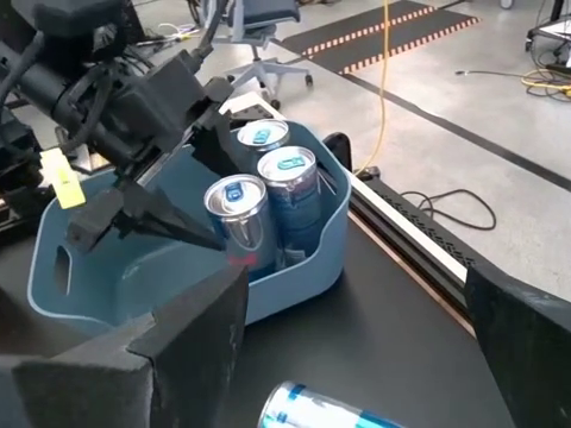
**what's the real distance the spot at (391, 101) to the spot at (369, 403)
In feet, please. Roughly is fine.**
8 feet

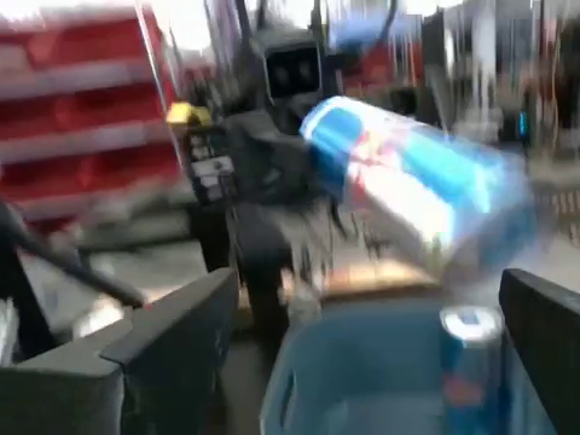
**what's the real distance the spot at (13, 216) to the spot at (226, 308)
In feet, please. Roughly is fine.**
2 feet

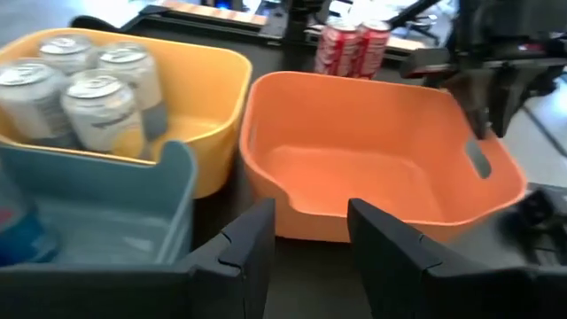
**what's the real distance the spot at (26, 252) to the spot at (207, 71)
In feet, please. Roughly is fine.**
1 foot

